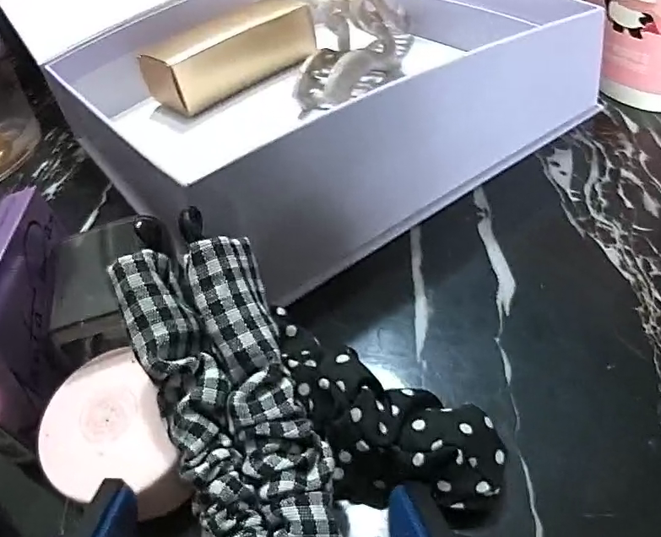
Between the spot at (141, 431) and the gingham scrunchie seen at (249, 450), the distance is 1.3 inches.
The camera sees the gingham scrunchie seen at (249, 450) at a depth of 4.2 inches.
The spot at (141, 431) has a depth from the camera of 4.8 inches.
Of the spot at (116, 485) and the spot at (595, 372), the camera is farther from the spot at (595, 372).
The spot at (130, 203) is at a depth of 9.3 inches.
The range offset of the spot at (258, 51) beyond the spot at (582, 517) is 7.0 inches.
From where the picture was taken, the spot at (296, 268) is about 6.6 inches away.
